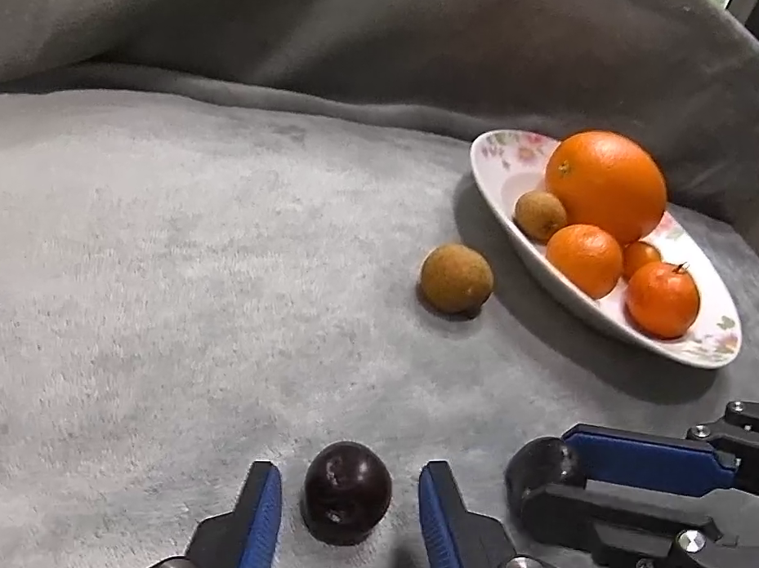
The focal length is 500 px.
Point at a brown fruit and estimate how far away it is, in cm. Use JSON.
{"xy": [457, 273], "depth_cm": 18.2}
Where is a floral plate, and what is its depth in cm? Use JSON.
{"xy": [507, 159], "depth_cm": 26.1}
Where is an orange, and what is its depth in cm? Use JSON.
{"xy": [607, 181], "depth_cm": 22.4}
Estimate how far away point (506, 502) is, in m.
0.147
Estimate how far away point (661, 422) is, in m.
0.191
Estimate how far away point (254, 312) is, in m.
0.167
